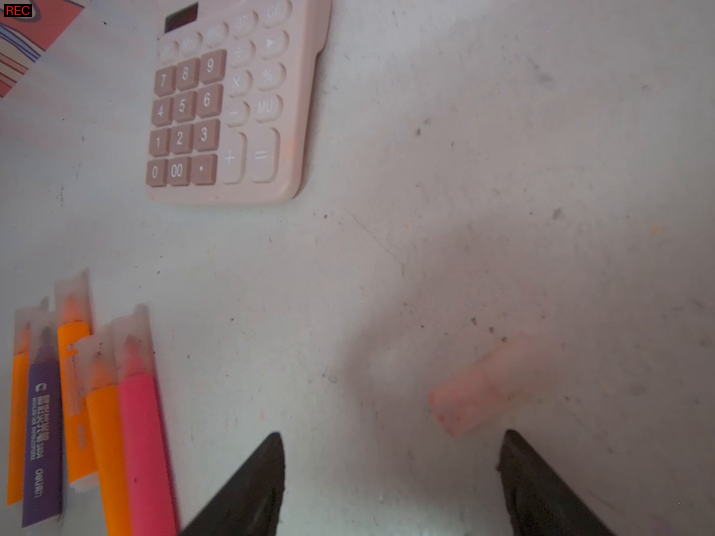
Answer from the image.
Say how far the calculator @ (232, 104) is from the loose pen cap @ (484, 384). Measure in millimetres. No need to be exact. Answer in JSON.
{"value_mm": 165}

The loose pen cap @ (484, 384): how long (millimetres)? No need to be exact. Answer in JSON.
{"value_mm": 43}

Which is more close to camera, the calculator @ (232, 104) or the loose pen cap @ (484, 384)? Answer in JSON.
{"value": "loose pen cap"}

